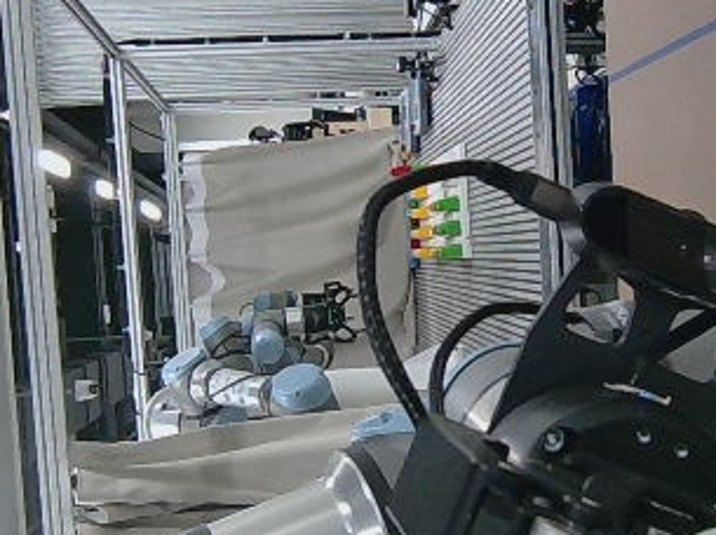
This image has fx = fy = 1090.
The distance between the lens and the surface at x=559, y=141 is 2065 millimetres.
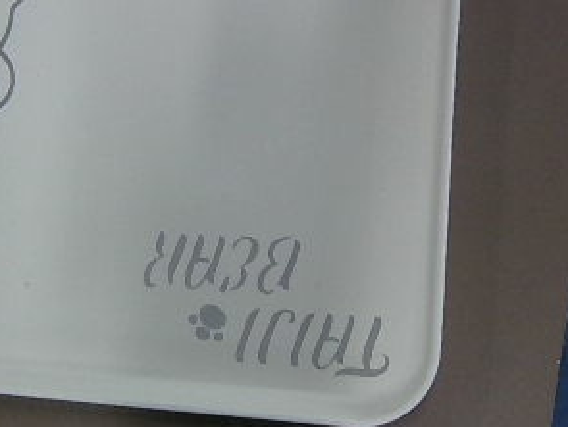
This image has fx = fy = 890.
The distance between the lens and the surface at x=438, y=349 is 359 millimetres.
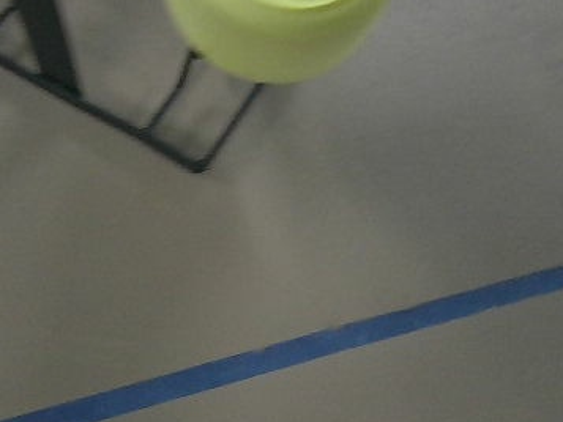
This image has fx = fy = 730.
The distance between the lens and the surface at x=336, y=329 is 303 millimetres.
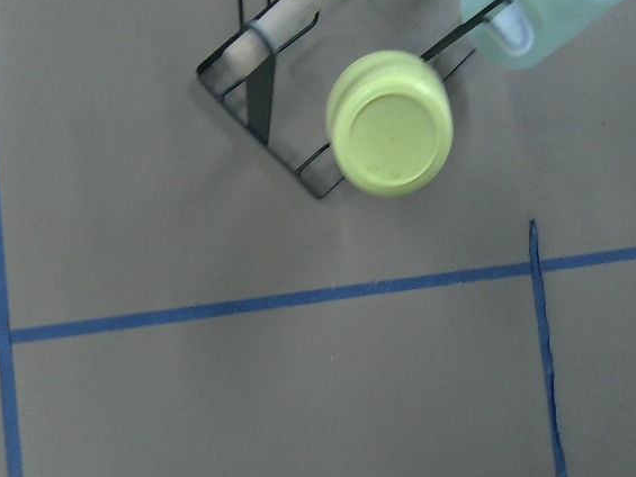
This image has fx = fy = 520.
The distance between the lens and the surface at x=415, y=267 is 411 millimetres.
